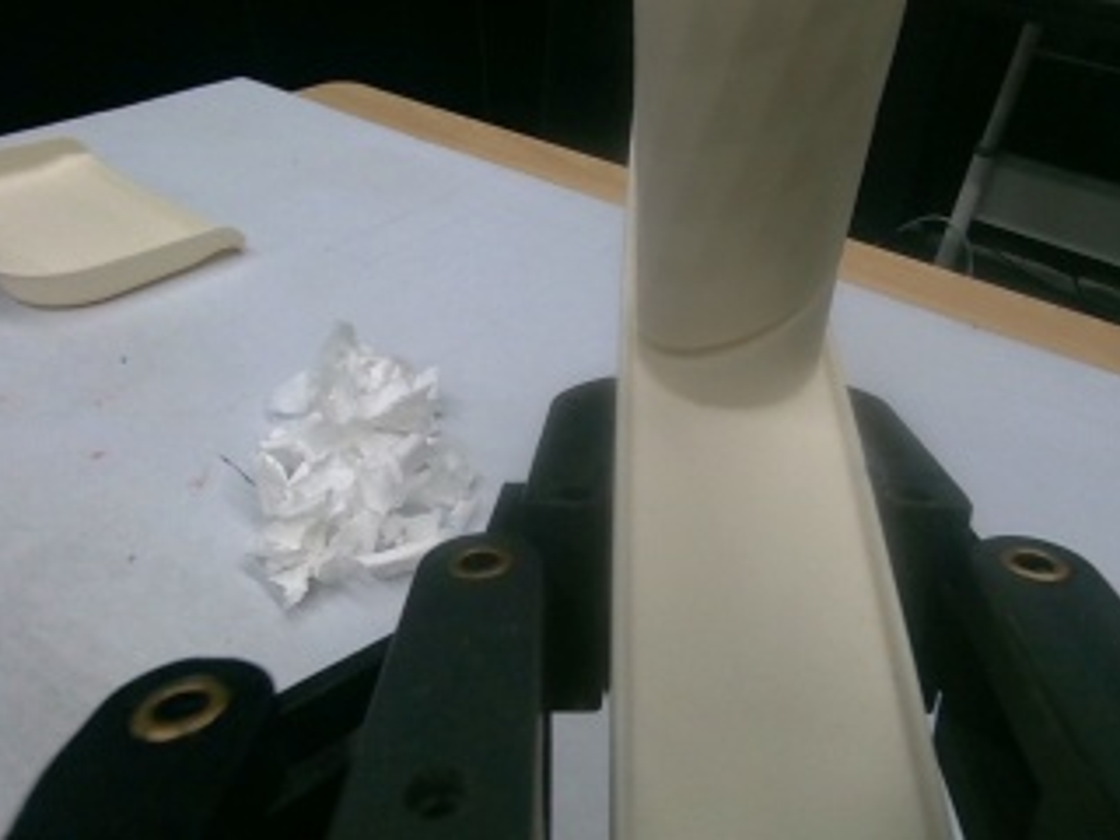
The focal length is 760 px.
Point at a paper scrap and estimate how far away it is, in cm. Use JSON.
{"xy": [365, 481], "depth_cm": 28.2}
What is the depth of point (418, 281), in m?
0.40
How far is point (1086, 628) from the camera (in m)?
0.06
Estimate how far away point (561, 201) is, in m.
0.48
